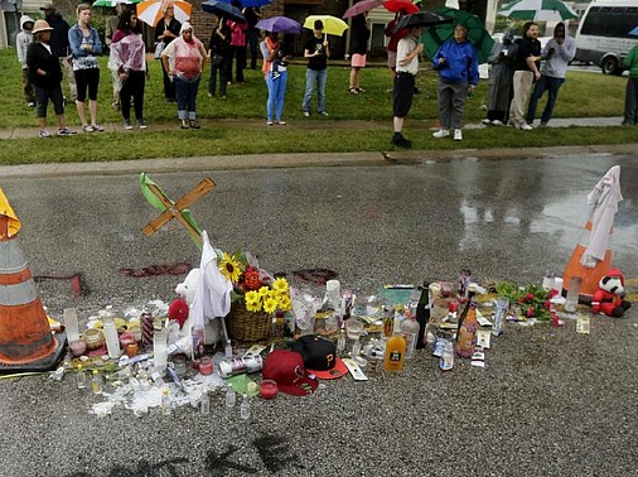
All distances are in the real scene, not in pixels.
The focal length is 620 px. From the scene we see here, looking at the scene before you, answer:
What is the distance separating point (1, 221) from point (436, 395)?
9.89 ft

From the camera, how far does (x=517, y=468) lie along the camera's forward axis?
3.35 m

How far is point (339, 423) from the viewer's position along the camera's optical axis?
3.67 meters

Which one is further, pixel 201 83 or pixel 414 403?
pixel 201 83

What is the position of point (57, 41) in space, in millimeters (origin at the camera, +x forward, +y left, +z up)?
(11481, 4851, 3657)

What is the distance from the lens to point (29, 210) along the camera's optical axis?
750 centimetres

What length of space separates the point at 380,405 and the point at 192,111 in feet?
29.7

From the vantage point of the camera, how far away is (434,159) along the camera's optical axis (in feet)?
36.1

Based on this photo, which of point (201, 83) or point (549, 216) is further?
point (201, 83)

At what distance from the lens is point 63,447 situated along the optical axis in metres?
3.33

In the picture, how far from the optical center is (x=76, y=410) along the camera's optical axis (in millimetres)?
3649

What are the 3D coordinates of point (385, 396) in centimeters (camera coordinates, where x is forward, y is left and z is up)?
(394, -42, -100)

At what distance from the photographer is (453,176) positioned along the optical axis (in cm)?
988

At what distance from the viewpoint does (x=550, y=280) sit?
5.55m

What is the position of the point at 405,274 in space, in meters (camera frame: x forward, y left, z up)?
(5.84, -0.80, -0.34)

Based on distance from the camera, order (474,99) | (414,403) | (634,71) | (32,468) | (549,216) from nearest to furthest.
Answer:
(32,468), (414,403), (549,216), (634,71), (474,99)

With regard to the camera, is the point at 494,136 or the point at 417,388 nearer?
the point at 417,388

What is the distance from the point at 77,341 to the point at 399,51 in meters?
7.82

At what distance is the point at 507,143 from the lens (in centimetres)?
1223

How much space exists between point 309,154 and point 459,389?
7.26m

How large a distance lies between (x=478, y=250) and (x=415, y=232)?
783 millimetres

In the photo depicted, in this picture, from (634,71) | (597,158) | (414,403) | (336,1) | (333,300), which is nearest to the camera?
(414,403)

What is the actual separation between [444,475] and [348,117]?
11055mm
